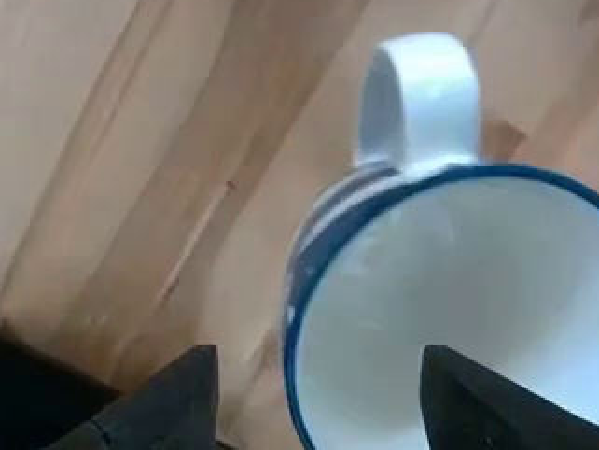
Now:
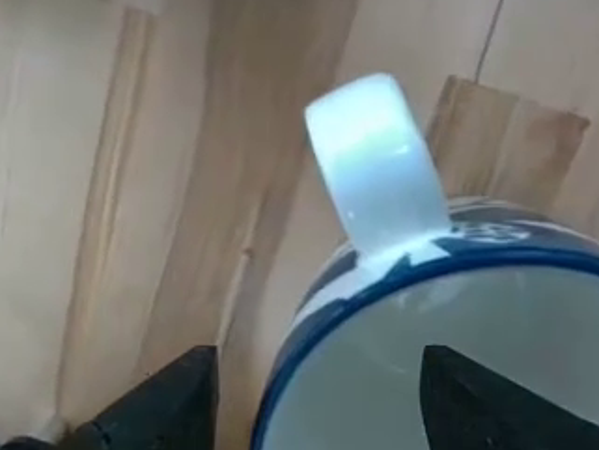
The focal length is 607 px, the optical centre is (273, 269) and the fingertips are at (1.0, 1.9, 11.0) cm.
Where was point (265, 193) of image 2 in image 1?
[257, 133]
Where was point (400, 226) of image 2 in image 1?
[438, 150]
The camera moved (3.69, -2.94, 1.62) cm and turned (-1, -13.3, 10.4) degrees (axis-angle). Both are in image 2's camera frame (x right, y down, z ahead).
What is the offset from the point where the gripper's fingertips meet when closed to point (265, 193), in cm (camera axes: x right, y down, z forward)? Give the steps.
In image 1: (257, 133)
Lens distortion: small
Corrected for the turn = (257, 133) rotated by (1, 13.3, -10.4) degrees = (373, 112)
Shift in x = 373 - 265 = 108 px
Pixels from centre = 373 - 273 = 100 px
Depth = (focal length · move right - pixels from centre · move ahead) / shift = (607 · 3.69 - 100 · 1.62) / 108 = (2239.83 - 162) / 108 = 2077.83 / 108 = 19.2 cm
Right of the camera = (x - centre x) · depth / focal length = (265 - 273) · 19.2 / 607 = -0.3 cm
Down from the camera = (y - centre y) · depth / focal length = (193 - 269) · 19.2 / 607 = -2.4 cm
From the fingertips = (right, down, depth) - fingertips = (-0.3, -2.4, 19.2) - (1.0, 1.9, 11.0) = (-1.3, -4.3, 8.2) cm
Would the fingertips close on that exact spot? no
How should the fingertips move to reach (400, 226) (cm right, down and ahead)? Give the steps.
In image 1: (438, 150)
Lens distortion: small
Corrected for the turn = (438, 150) rotated by (1, 13.3, -10.4) degrees = (574, 83)
Shift in x = 574 - 400 = 174 px
Pixels from centre = 574 - 273 = 301 px
Depth = (focal length · move right - pixels from centre · move ahead) / shift = (607 · 3.69 - 301 · 1.62) / 174 = (2239.83 - 487.62) / 174 = 1752.21 / 174 = 10.1 cm
Right of the camera = (x - centre x) · depth / focal length = (400 - 273) · 10.1 / 607 = 2.1 cm
Down from the camera = (y - centre y) · depth / focal length = (226 - 269) · 10.1 / 607 = -0.7 cm
From the fingertips = (right, down, depth) - fingertips = (2.1, -0.7, 10.1) - (1.0, 1.9, 11.0) = (1.1, -2.6, -0.9) cm
Would the fingertips close on that exact spot? no
